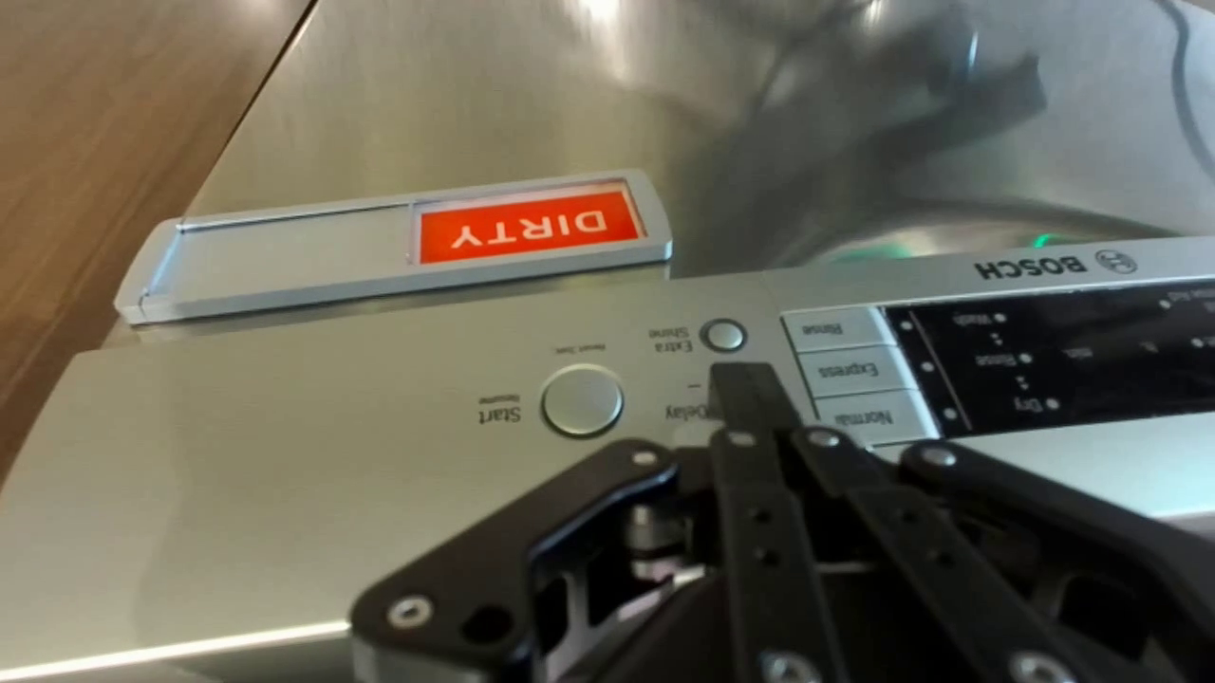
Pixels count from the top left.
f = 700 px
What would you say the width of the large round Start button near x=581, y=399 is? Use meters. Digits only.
0.022
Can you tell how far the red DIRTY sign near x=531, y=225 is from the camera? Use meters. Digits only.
0.247
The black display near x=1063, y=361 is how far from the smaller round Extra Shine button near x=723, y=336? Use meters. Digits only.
0.093
